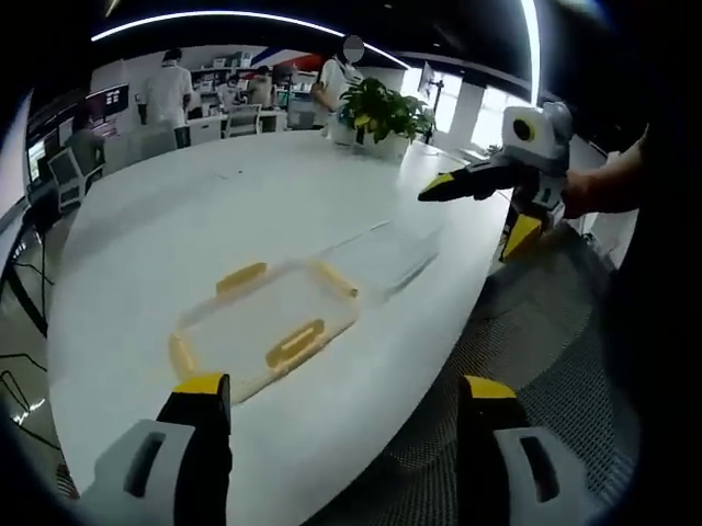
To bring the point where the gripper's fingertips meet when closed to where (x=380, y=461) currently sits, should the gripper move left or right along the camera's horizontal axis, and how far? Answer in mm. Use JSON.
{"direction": "right", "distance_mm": 29}

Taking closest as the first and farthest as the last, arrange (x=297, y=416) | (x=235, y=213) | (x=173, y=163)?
(x=297, y=416)
(x=235, y=213)
(x=173, y=163)

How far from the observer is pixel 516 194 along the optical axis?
0.212 metres

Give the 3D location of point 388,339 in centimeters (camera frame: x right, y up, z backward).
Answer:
(4.2, -6.9, -23.0)

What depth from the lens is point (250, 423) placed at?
14.3 cm

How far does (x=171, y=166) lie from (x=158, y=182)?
0.164 m

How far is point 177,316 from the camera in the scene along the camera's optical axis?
0.648 feet

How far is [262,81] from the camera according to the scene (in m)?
3.268

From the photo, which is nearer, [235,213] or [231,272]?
[231,272]

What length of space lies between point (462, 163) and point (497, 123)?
4577mm

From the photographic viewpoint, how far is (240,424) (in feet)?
0.458

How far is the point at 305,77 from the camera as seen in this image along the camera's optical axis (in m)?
3.732

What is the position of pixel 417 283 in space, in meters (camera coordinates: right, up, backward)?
(0.094, -0.016, -0.305)

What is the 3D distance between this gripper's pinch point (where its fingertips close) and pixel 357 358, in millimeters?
89

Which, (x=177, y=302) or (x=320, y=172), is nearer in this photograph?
(x=177, y=302)

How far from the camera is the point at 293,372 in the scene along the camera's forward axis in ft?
0.611

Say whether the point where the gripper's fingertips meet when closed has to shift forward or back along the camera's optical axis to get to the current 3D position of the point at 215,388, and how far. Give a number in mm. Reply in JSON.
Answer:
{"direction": "back", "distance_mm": 46}

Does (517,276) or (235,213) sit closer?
(517,276)

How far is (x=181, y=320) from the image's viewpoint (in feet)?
0.641

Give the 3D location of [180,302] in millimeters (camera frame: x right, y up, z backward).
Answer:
(-187, -35, -210)

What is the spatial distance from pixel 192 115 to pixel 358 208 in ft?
16.230

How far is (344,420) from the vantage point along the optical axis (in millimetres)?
161

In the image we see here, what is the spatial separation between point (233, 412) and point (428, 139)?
2.600 metres

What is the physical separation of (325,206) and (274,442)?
385 mm

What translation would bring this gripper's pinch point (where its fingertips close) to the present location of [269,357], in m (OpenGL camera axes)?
(-0.058, -0.016, -0.039)

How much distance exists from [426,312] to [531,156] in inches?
8.73

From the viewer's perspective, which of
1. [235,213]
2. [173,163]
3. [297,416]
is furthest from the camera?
[173,163]
